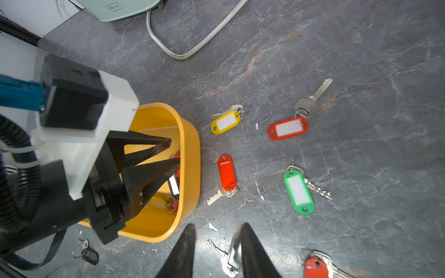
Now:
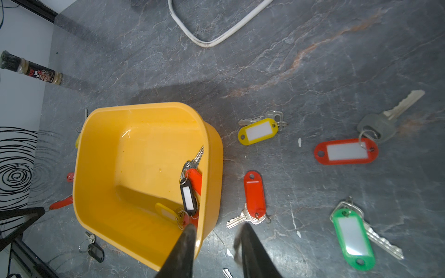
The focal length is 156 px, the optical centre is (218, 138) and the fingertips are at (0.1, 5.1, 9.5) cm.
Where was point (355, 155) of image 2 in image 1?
[294, 130]
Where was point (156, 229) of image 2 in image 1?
[147, 217]
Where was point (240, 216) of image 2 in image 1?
[217, 192]
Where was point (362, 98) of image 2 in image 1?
[296, 88]
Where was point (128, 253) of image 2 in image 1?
[128, 235]
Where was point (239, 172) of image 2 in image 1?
[214, 157]
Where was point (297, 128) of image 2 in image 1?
[254, 115]
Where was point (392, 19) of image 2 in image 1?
[309, 31]
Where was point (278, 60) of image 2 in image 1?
[236, 66]
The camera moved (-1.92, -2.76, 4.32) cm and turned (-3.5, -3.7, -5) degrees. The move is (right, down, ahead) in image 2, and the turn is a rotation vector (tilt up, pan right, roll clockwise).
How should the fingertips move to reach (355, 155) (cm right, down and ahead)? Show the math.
Match in image 1: (294, 130)
Lens distortion: small
With the camera's turn undone = (294, 130) rotated by (3.5, 3.7, 5) degrees = (308, 127)
Parallax in x = 308 − 355 = -47 px
Pixels from centre = 308 − 218 = 90 px
Depth = (focal length × move right − pixels from centre × move ahead) ÷ parallax = (156 × (-1.92) − 90 × 4.32) ÷ (-47) = (-299.52 − 388.8) ÷ (-47) = -688.32 ÷ (-47) = 14.6 cm
Right of the camera = (x − centre x) × depth ÷ focal length = (355 − 218) × 14.6 ÷ 156 = 12.8 cm
Down from the camera = (y − centre y) × depth ÷ focal length = (155 − 138) × 14.6 ÷ 156 = 1.6 cm
Offset = (right, down, depth) − fingertips = (12.8, 1.6, 14.6) − (0.1, 5.1, 9.5) = (12.7, -3.5, 5.1) cm
Is that point where the fingertips would close? no
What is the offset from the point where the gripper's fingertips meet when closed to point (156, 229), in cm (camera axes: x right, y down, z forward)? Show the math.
Match in image 1: (147, 217)
Lens distortion: small
With the camera's turn undone = (147, 217) rotated by (3.5, 3.7, 5) degrees = (155, 198)
Parallax in y = 198 − 229 = -31 px
Pixels from centre = 198 − 138 = 60 px
Depth = (focal length × move down − pixels from centre × move ahead) ÷ parallax = (156 × (-2.76) − 60 × 4.32) ÷ (-31) = (-430.56 − 259.2) ÷ (-31) = -689.76 ÷ (-31) = 22.3 cm
Right of the camera ≈ -8.8 cm
Down from the camera ≈ 12.2 cm
Offset = (right, down, depth) − fingertips = (-8.8, 12.2, 22.3) − (0.1, 5.1, 9.5) = (-8.9, 7.1, 12.8) cm
Is that point where the fingertips would close? no
